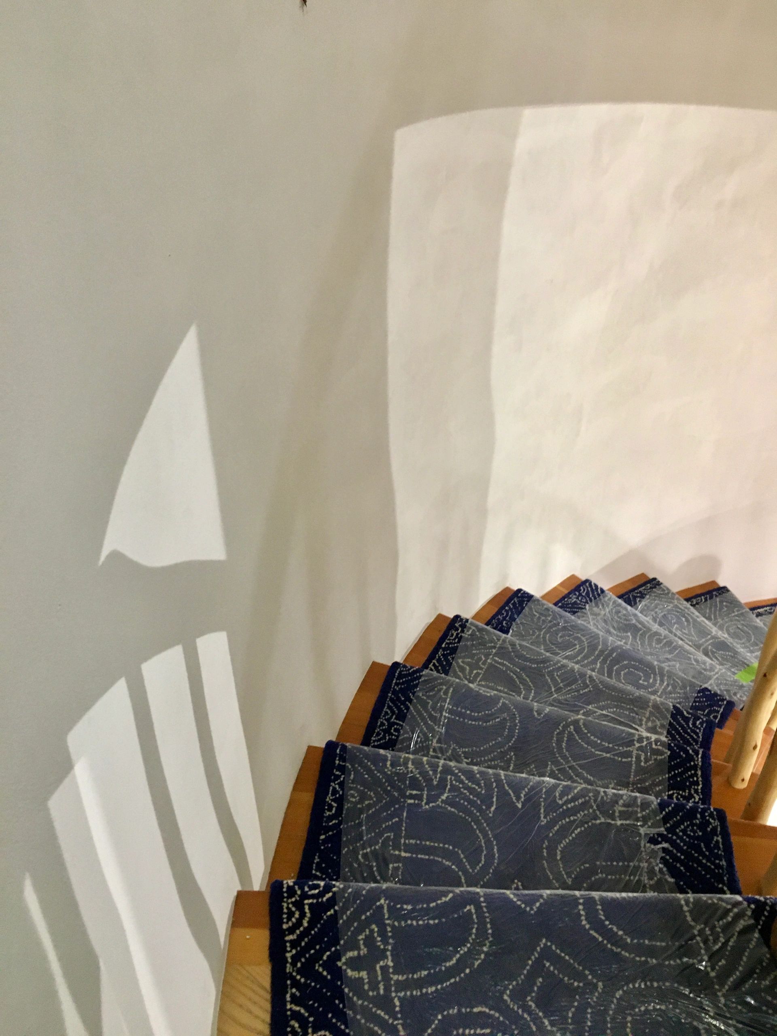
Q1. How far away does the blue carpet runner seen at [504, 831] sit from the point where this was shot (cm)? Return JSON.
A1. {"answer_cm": 160}

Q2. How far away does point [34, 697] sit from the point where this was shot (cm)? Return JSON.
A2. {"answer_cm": 86}

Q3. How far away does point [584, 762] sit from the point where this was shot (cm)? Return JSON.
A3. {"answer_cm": 188}

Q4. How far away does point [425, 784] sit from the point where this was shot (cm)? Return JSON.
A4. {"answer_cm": 170}

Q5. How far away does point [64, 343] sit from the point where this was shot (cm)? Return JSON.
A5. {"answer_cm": 87}

